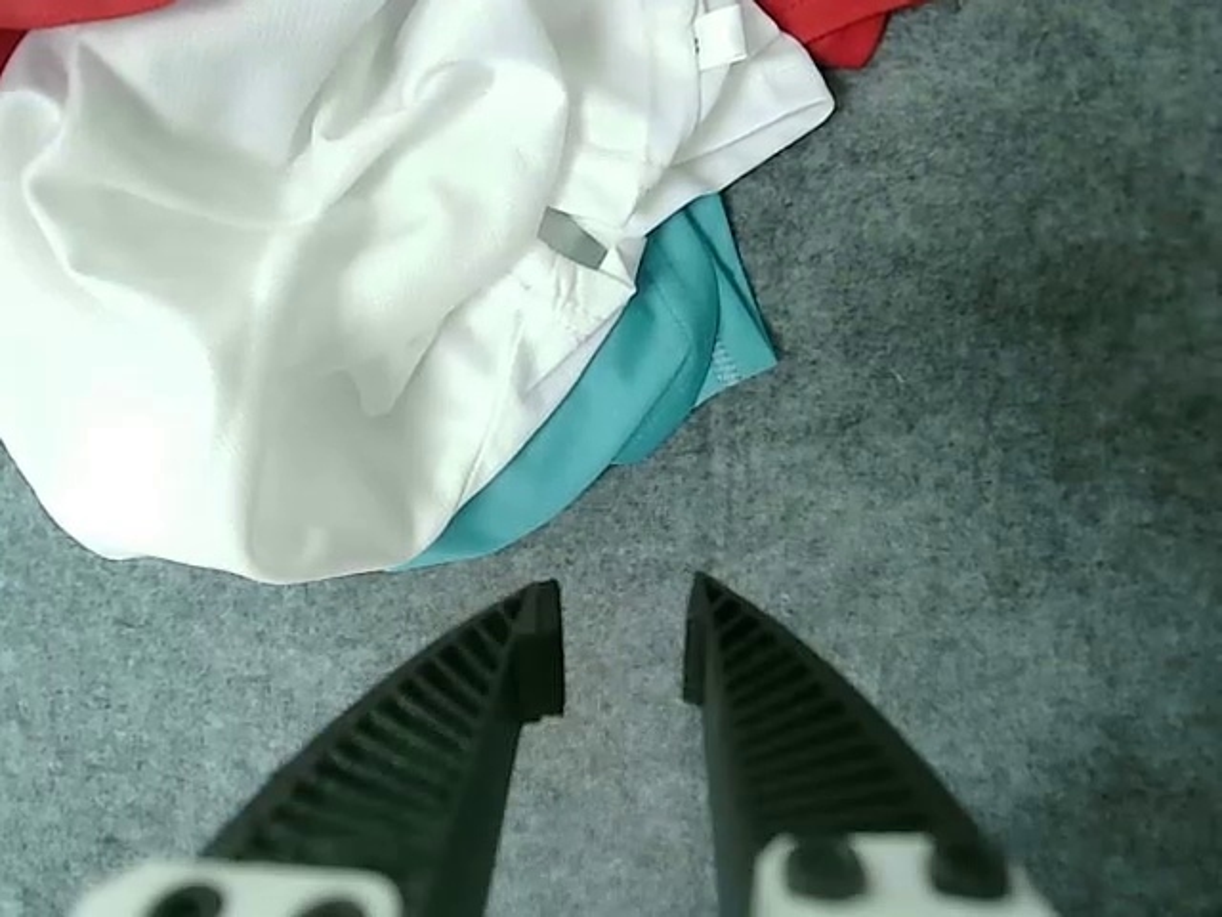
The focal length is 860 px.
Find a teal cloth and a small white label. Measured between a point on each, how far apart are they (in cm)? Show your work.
Teal cloth: pixel (690, 335), depth ≈ 24.2 cm
Small white label: pixel (718, 29), depth ≈ 22.3 cm
Offset in the image plane ≈ 7.6 cm
Depth offset = 24.2 − 22.3 = 1.9 cm
Distance = √(offset in the image plane² + depth offset²) = √(7.6² + 1.9²) = 7.8 cm
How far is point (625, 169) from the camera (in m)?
0.223
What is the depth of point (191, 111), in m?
0.188
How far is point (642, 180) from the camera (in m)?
0.223
